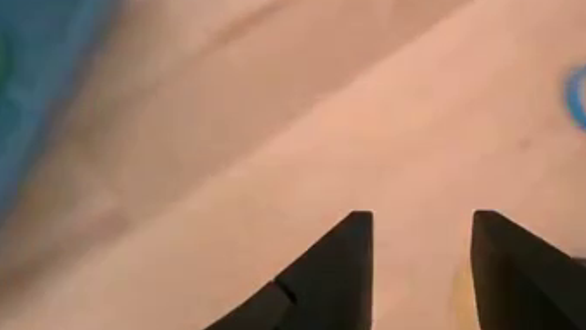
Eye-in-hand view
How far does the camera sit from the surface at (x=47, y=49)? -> 244mm.
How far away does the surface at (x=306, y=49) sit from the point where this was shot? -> 259mm.
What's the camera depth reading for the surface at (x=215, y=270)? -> 243mm.
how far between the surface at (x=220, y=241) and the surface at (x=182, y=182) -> 30mm.
